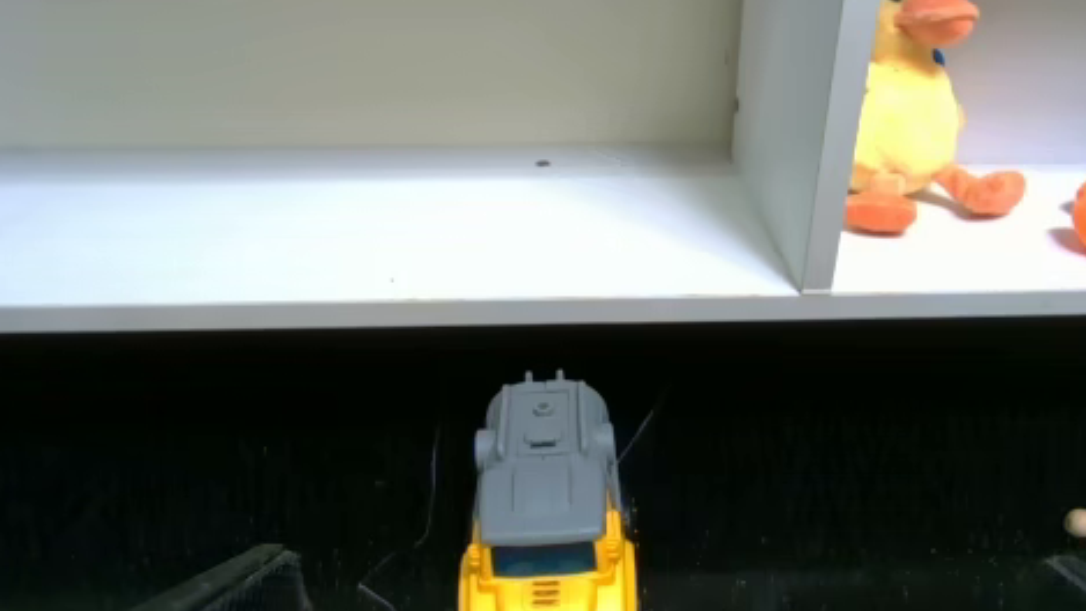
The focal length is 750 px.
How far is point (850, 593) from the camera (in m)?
0.291
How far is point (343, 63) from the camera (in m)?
0.431
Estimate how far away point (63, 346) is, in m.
0.437
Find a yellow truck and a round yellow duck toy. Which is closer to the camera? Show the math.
Yellow truck: pixel (549, 591), depth ≈ 23.0 cm
Round yellow duck toy: pixel (908, 109), depth ≈ 34.4 cm
Comparison: 23.0 < 34.4
Closer: yellow truck
